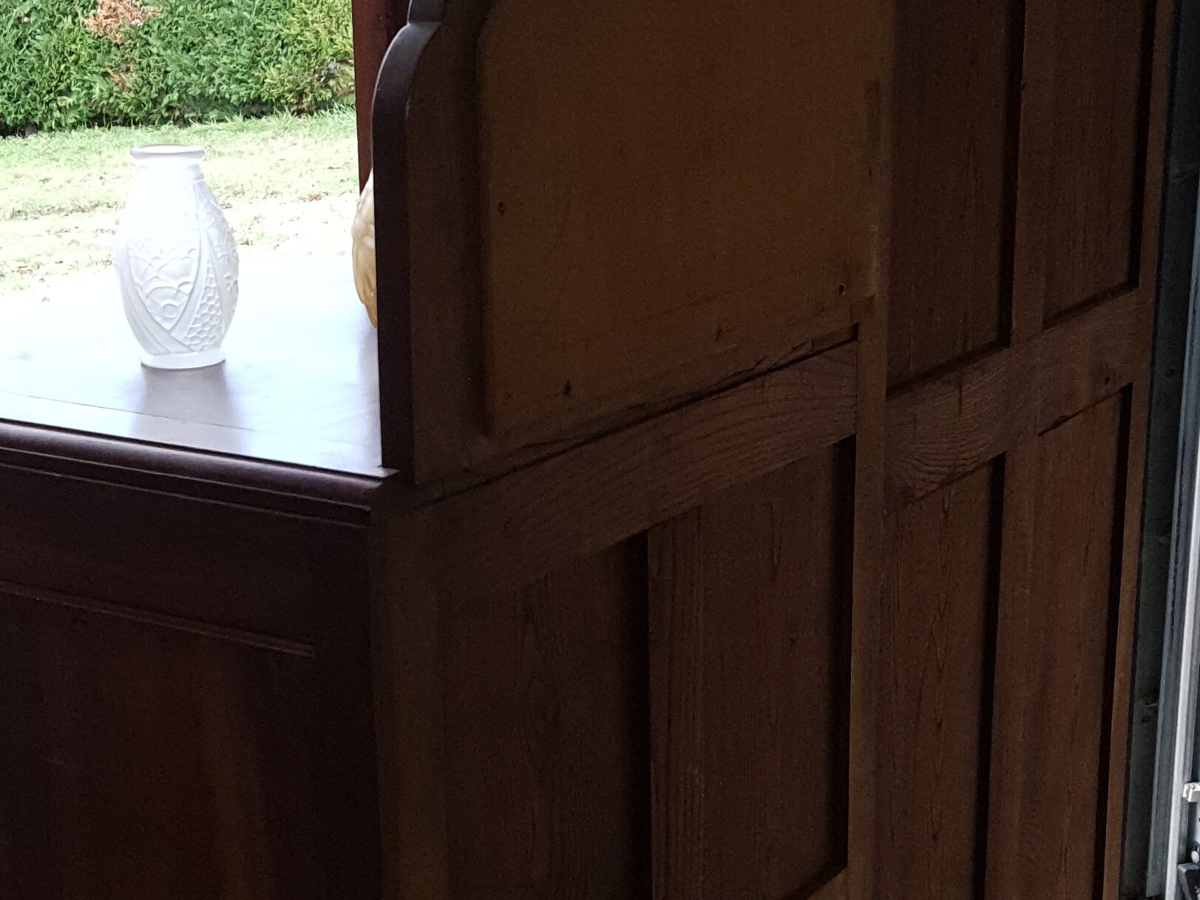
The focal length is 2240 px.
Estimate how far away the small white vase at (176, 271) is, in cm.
156.0
